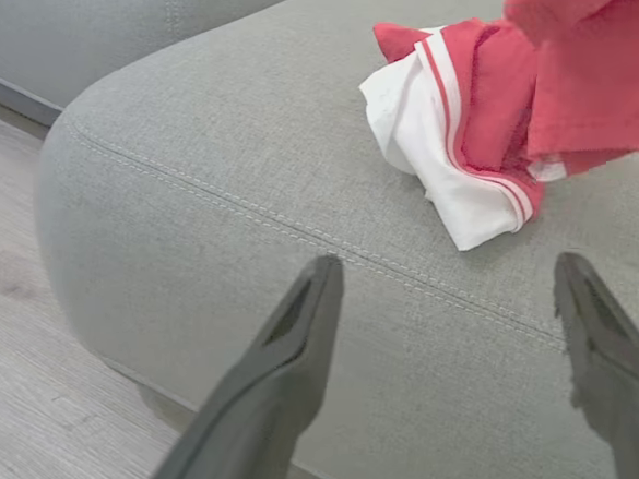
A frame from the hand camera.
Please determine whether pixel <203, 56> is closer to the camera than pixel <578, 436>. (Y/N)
N
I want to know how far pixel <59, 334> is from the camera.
Roughly 71.6 centimeters
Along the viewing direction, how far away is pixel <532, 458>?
Roughly 32.2 centimeters
